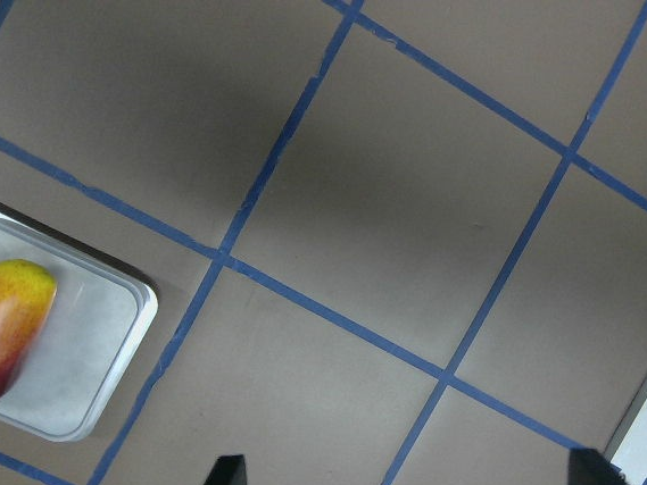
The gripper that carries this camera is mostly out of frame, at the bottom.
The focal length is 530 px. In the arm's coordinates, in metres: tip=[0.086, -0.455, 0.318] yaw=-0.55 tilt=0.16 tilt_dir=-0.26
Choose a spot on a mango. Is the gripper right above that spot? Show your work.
Mango: at (24, 284)
Where the gripper would land: (325, 314)
Offset right in the picture ≈ -0.225 m
Offset up in the picture ≈ 0.042 m
Picture right, in the arm's axes = (cos(yaw), sin(yaw)) = (cos(-0.55), sin(-0.55)) = (0.853, -0.523)
Picture up, in the arm's axes = (-sin(yaw), cos(yaw)) = (0.523, 0.853)
Move = offset right × picture right + offset up × picture up = -0.225 × (0.853, -0.523) + 0.042 × (0.523, 0.853) = (-0.170, 0.154) m
New position = tip + move = (0.086, -0.455) + (-0.170, 0.154) = (-0.084, -0.301) m
Length of the move = √((-0.170)² + 0.154²) = 0.229 m
Lined up (within 0.02 m)? 0.229 ≥ 0.02, so no
